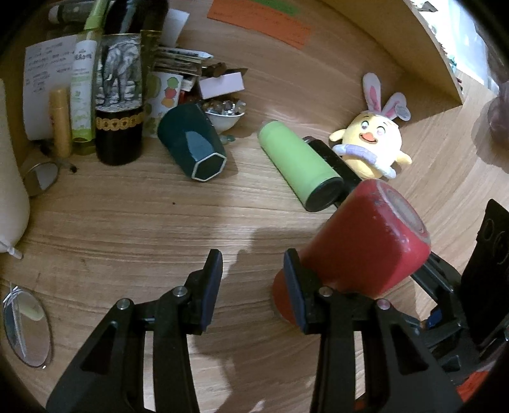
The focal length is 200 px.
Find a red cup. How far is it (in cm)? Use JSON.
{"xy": [375, 241], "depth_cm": 7.3}
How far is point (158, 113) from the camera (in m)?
0.239
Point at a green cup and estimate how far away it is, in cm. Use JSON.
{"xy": [311, 178], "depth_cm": 24.1}
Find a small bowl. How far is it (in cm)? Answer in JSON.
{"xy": [221, 122], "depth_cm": 29.6}
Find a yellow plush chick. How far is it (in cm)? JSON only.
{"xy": [370, 146], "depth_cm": 37.8}
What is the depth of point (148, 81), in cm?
16.7
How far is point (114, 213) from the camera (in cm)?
15.9
